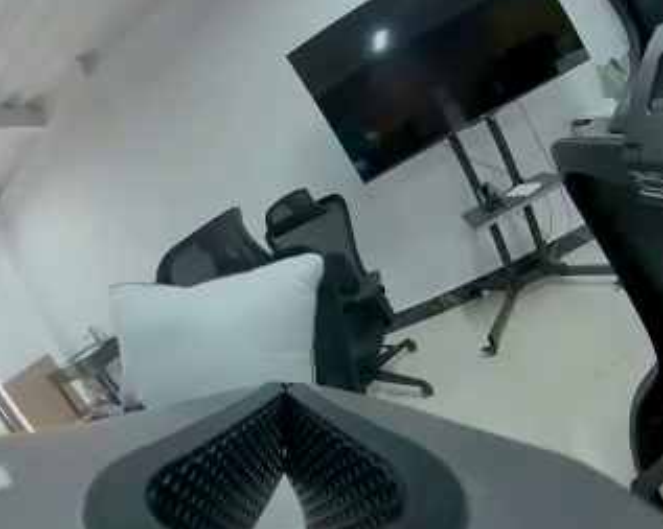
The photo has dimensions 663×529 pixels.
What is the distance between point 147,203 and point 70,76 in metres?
1.311

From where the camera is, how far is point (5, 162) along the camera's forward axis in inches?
78.31

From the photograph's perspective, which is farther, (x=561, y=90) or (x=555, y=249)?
(x=555, y=249)

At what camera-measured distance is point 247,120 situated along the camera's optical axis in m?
1.747

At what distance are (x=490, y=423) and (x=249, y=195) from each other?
5.723 feet

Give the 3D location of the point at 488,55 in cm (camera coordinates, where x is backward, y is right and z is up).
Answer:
(-113.6, 69.9, 87.7)

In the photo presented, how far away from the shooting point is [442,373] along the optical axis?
5.039 ft

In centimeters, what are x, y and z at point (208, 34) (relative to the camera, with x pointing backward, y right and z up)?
(-157.8, -74.3, 144.2)

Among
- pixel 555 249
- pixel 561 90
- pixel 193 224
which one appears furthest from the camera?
pixel 193 224

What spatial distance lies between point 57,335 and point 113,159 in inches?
87.05

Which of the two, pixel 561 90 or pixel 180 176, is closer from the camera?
pixel 561 90

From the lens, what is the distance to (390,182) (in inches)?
69.81

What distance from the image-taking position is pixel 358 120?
1.314 metres

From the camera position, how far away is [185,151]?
186.0cm

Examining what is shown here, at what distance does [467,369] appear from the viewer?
147.2 centimetres

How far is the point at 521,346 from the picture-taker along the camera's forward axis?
140.0 centimetres

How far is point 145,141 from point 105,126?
41.6 centimetres

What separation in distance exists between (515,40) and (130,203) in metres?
2.556

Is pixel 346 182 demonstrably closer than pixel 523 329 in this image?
No

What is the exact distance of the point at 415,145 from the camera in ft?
4.352

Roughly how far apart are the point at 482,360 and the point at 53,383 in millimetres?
3624

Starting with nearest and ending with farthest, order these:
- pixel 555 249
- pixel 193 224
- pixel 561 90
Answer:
pixel 561 90 → pixel 555 249 → pixel 193 224

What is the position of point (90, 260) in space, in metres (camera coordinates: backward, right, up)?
(-2.267, -2.071, 0.007)
